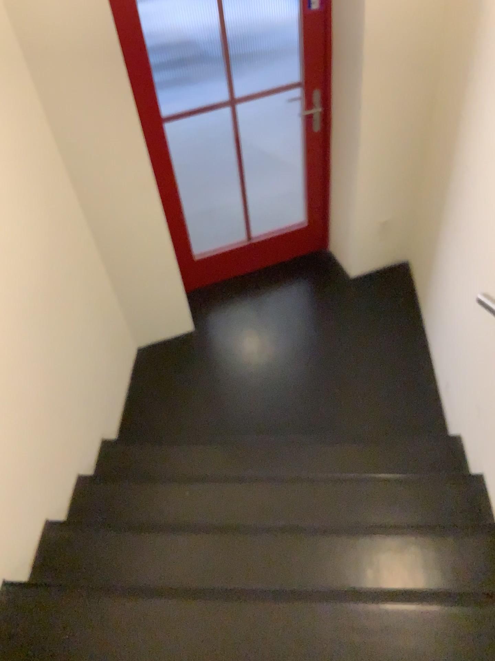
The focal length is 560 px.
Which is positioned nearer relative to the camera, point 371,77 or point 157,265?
point 371,77

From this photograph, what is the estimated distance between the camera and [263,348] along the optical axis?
3.18 m

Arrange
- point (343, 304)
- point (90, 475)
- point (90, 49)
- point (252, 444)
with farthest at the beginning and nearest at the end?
1. point (343, 304)
2. point (252, 444)
3. point (90, 475)
4. point (90, 49)

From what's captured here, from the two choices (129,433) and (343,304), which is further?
(343,304)

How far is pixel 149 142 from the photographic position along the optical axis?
8.25ft

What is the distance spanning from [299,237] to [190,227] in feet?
2.94

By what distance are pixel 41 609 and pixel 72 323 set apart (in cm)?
112

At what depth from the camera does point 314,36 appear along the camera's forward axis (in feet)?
8.47

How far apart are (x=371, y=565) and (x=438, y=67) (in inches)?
86.6

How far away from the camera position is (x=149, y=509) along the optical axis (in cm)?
219

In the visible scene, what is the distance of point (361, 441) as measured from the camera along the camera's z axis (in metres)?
2.58

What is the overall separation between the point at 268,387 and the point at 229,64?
1711mm

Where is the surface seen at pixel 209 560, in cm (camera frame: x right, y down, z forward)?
(-13, 79, 189)

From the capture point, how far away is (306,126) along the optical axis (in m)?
2.97

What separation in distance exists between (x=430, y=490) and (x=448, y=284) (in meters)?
0.91

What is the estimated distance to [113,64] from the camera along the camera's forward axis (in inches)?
84.2

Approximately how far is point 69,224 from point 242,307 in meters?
1.30

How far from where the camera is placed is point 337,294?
3420 mm

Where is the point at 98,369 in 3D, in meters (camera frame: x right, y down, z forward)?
(-0.72, 0.19, 2.68)

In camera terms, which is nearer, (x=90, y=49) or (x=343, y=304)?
(x=90, y=49)

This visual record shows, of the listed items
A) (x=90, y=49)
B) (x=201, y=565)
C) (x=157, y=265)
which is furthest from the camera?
(x=157, y=265)

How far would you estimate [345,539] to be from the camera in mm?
1953

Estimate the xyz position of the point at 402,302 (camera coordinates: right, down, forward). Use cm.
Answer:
(92, -16, 332)
